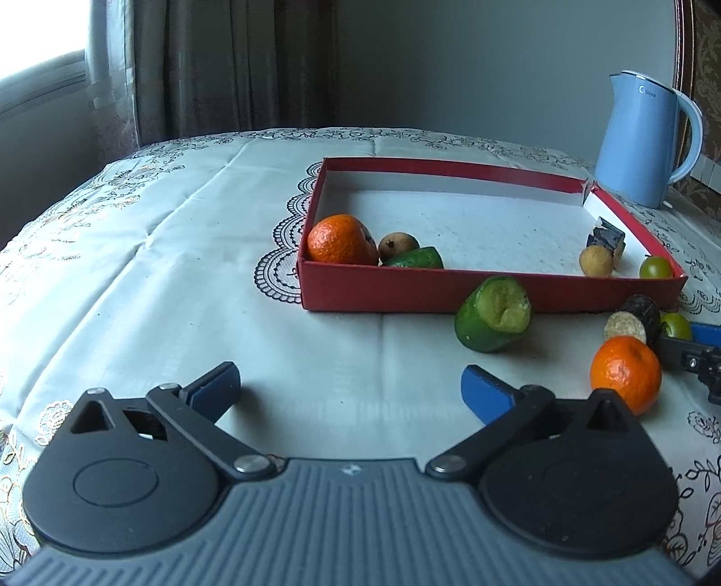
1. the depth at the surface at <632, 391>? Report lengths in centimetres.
11.4cm
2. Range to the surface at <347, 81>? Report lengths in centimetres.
113.5cm
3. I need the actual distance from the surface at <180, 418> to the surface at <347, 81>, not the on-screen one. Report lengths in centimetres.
134.7cm
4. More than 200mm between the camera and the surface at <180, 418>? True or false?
false
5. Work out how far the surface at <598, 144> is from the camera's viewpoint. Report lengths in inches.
35.2in
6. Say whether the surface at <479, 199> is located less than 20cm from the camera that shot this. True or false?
false
